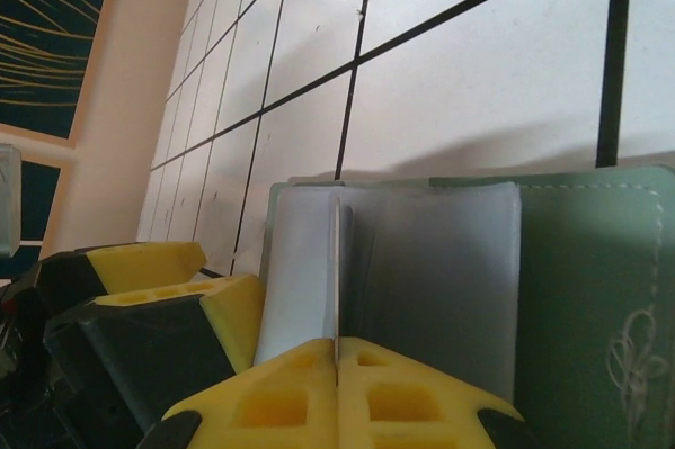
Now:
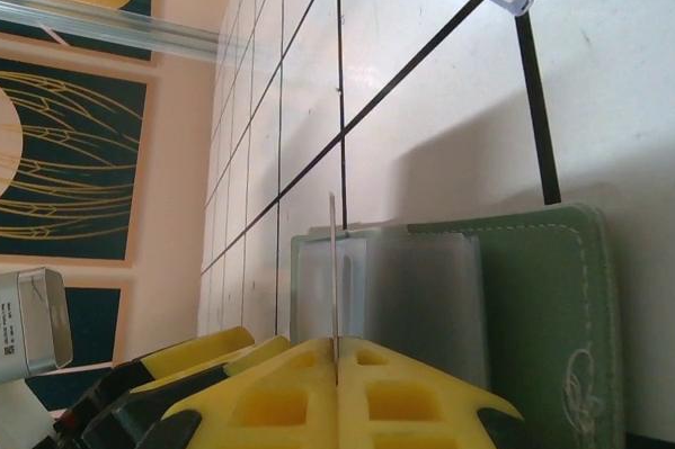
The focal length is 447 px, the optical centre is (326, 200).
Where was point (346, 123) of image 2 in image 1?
[363, 52]
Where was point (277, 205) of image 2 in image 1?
[258, 120]
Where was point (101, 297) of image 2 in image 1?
[38, 173]
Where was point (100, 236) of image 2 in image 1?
[44, 108]
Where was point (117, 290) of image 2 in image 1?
[57, 170]
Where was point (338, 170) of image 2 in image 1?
[343, 100]
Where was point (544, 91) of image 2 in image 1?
[625, 79]
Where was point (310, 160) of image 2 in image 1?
[308, 81]
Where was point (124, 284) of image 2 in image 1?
[65, 164]
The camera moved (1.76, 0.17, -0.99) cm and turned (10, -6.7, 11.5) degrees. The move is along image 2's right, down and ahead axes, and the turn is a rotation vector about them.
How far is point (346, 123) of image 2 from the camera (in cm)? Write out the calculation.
In image 1: (363, 52)
Lens distortion: small
With the camera's turn undone = (363, 52) rotated by (-10, 6.7, -11.5) degrees = (392, 124)
Disparity in x = 392 − 346 = 46 px
Pixels from centre = 392 − 326 = 66 px
Depth = (focal length × move right − pixels from centre × move ahead) / disparity = (447 × 1.76 − 66 × (-0.99)) / 46 = (786.72 − (-65.34)) / 46 = 852.06 / 46 = 18.5 cm
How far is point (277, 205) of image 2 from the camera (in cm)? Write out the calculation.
In image 1: (258, 120)
Lens distortion: small
With the camera's turn undone = (258, 120) rotated by (-10, 6.7, -11.5) degrees = (305, 208)
Disparity in x = 305 − 277 = 28 px
Pixels from centre = 305 − 326 = -21 px
Depth = (focal length × move right − pixels from centre × move ahead) / disparity = (447 × 1.76 − (-21) × (-0.99)) / 28 = (786.72 − 20.79) / 28 = 765.93 / 28 = 27.4 cm
